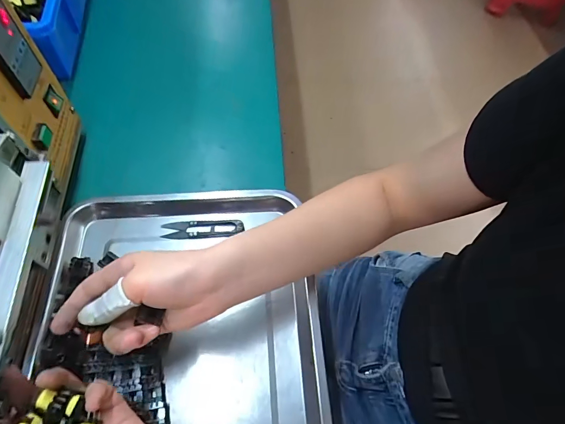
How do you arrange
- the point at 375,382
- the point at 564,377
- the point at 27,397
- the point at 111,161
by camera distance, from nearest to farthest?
the point at 27,397, the point at 564,377, the point at 375,382, the point at 111,161

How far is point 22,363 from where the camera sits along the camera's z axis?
1.156 ft

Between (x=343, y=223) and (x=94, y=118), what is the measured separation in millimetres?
752

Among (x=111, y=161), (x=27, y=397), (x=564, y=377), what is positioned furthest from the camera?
(x=111, y=161)

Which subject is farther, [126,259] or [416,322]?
[416,322]

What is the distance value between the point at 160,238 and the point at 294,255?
203 mm

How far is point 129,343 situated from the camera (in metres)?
0.273

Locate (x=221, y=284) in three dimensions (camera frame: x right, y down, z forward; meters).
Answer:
(-0.049, 0.058, 0.291)

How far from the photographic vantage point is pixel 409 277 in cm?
49.8

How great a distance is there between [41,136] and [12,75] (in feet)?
0.224

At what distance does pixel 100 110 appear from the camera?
0.851 metres

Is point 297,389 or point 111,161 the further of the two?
point 111,161

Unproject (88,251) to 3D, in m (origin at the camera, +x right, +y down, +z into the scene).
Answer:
(-0.259, 0.053, 0.485)

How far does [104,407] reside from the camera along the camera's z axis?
0.929 feet

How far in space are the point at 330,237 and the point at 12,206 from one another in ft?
0.880

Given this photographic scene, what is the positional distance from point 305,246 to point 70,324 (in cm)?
20.4

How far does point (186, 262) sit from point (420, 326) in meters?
0.285

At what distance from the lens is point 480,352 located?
0.381 meters

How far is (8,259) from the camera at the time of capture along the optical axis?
0.885ft

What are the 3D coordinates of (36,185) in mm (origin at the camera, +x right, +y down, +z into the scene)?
(-205, -22, 302)

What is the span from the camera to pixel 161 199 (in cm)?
45.4

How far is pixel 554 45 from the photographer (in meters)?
1.550

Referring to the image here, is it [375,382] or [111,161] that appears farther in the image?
[111,161]
